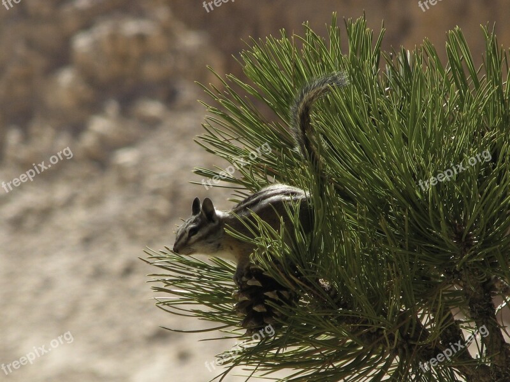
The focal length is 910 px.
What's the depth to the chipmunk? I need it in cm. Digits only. 62.0
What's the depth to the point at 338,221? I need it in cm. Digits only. 60.1
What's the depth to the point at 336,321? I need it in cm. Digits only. 61.9
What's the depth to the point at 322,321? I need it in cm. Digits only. 60.4
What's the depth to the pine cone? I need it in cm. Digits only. 60.7
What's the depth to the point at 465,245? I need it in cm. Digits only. 61.6
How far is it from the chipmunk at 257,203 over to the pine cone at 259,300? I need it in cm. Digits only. 6.6
